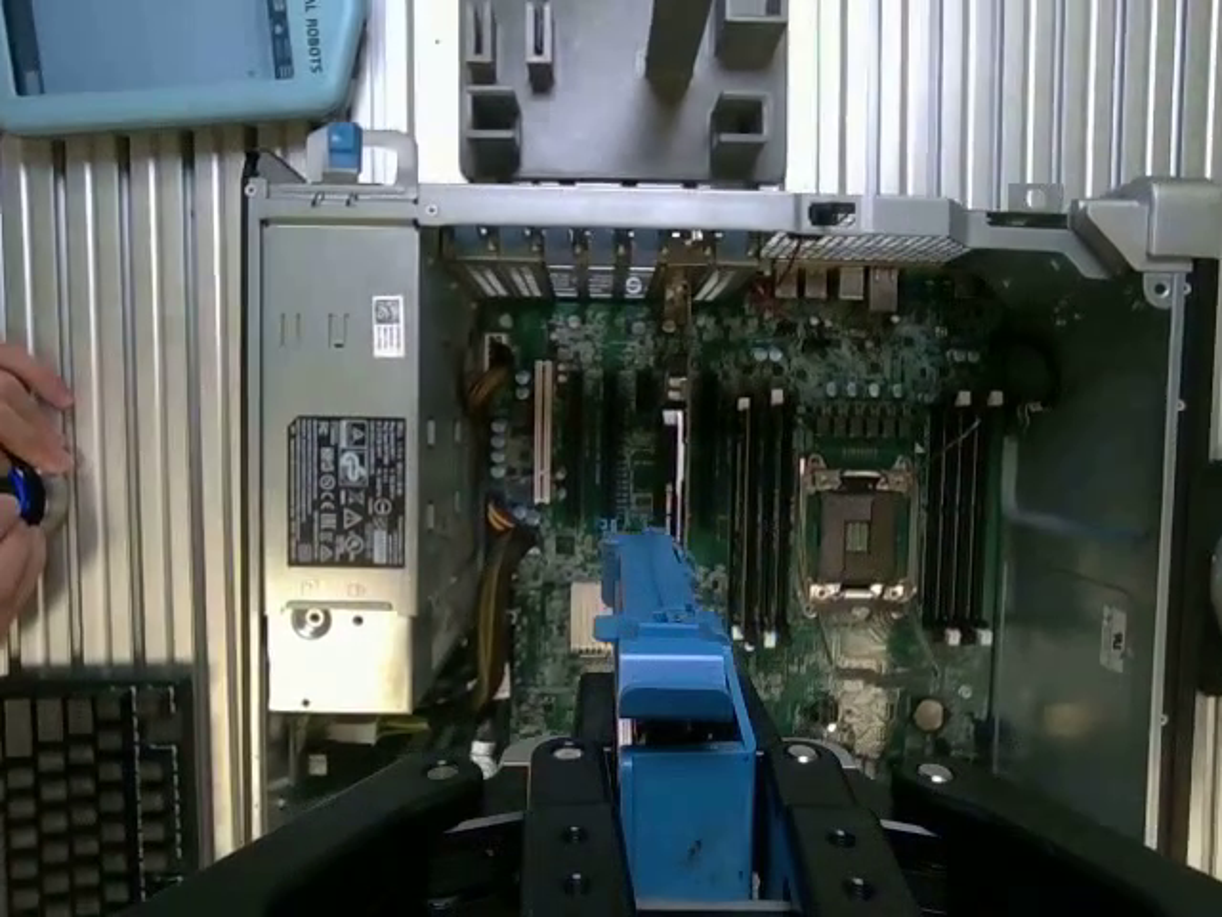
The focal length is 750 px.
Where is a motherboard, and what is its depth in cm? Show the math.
Position in the image: (804, 425)
Edge pixels: (487, 503), (995, 520)
Apparent size = √((995 − 487)² + (520 − 503)²) = 508 px
Physical size ≈ 31.8 cm
Depth = focal length × physical size / apparent size = 750 × 31.8 / 508 = 46.9 cm
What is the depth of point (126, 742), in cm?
46.5
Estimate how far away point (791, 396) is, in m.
0.459
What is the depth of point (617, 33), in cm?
46.7
